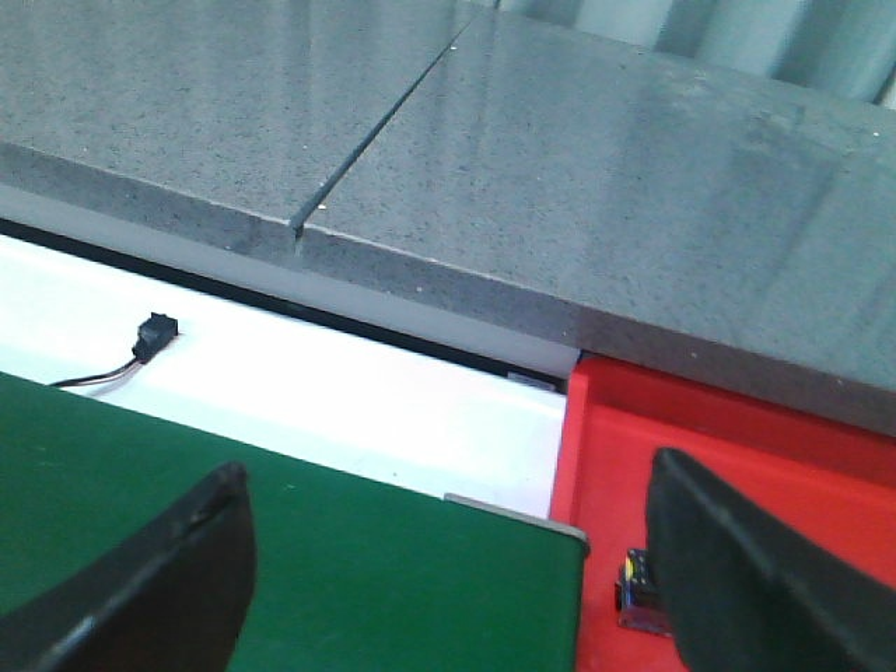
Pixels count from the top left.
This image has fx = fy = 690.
side-to-side offset of the black connector at (157, 332) from fingertips
Use cm.
=> 21.1 centimetres left
How far in front of the tool tip does the black connector at (157, 332) sit along the tool axis, ignoring sideways offset, in cm?
=> approximately 36.3 centimetres
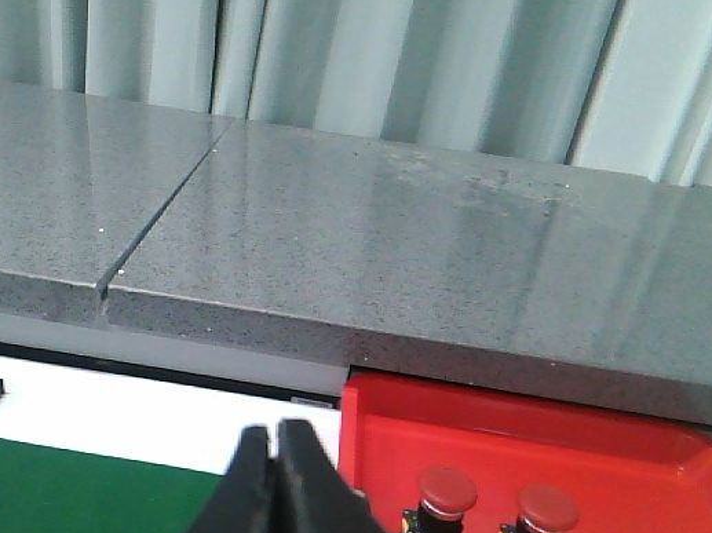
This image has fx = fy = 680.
side-to-side offset of the red button at (448, 490) from fingertips
Use cm.
=> 11.0 centimetres right
How far in front of the tool tip does the red button at (448, 490) sit along the tool axis, ignoring sideways offset, in cm?
=> approximately 27.2 centimetres
